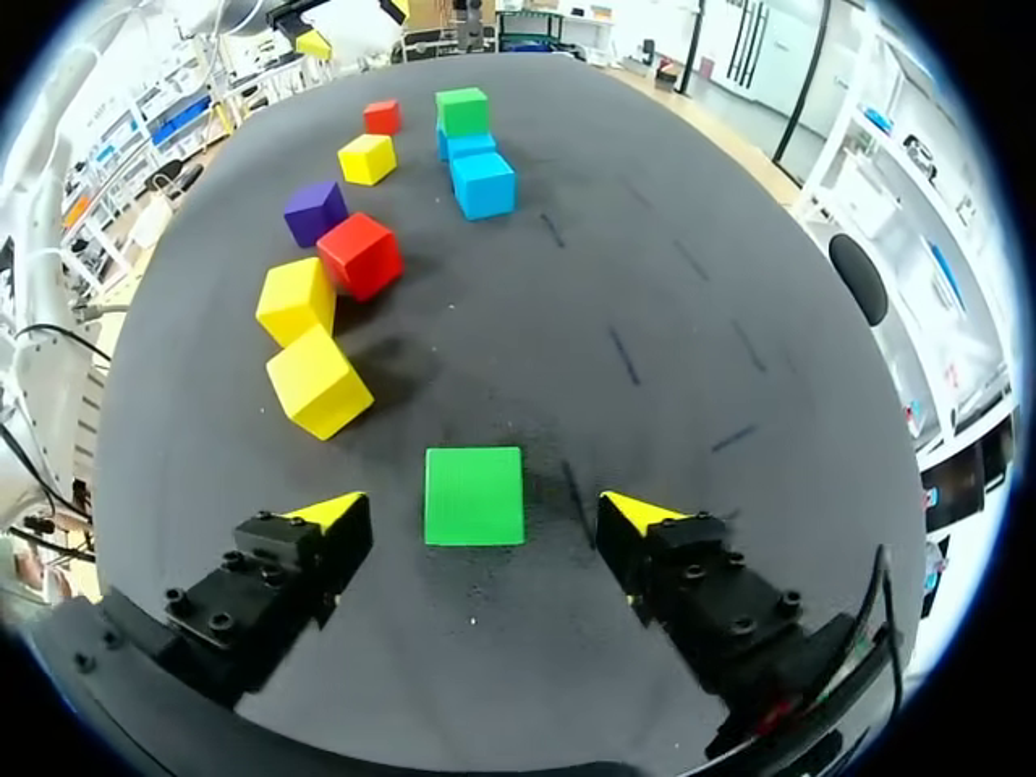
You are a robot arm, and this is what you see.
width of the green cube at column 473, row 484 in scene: 1.1 in.
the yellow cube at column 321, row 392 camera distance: 4.4 in.
